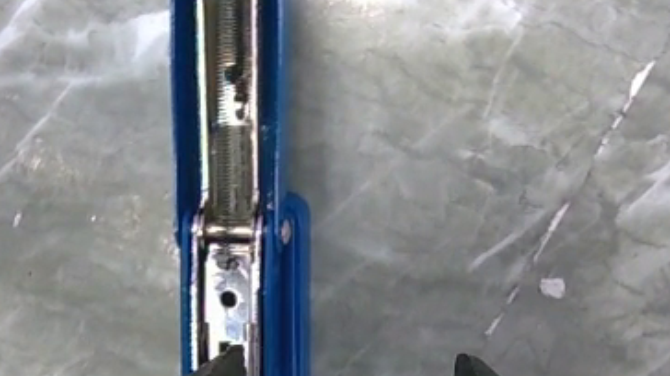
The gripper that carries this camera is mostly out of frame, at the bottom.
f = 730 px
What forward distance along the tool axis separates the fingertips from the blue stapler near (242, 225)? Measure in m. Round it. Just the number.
0.03
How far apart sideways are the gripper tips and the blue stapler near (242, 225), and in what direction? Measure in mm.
24 to the left
